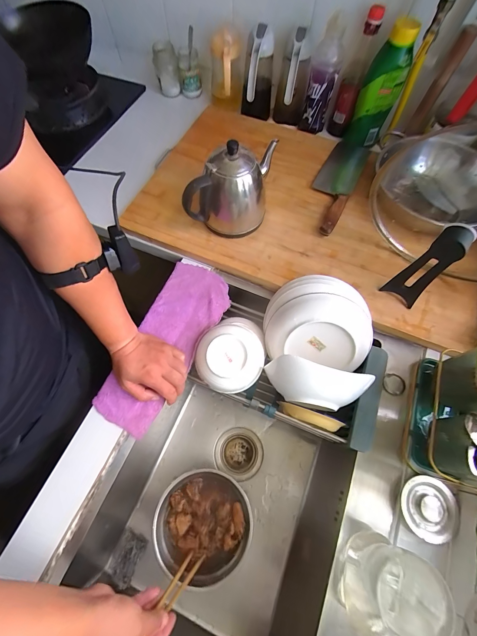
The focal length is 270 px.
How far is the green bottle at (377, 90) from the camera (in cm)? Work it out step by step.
Edges: (411, 18), (355, 147)
Physical size ≈ 32.0 cm
Size in the image = √((411 − 355)² + (147 − 18)²) = 141 px
Distance = focal length × physical size / size in the image = 270 × 32.0 / 141 = 61.3 cm
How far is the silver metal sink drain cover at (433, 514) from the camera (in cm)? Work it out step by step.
Edges: (429, 476), (429, 543)
Physical size ≈ 10.2 cm
Size in the image = 543 − 476 = 67 px
Distance = focal length × physical size / size in the image = 270 × 10.2 / 67 = 41.1 cm
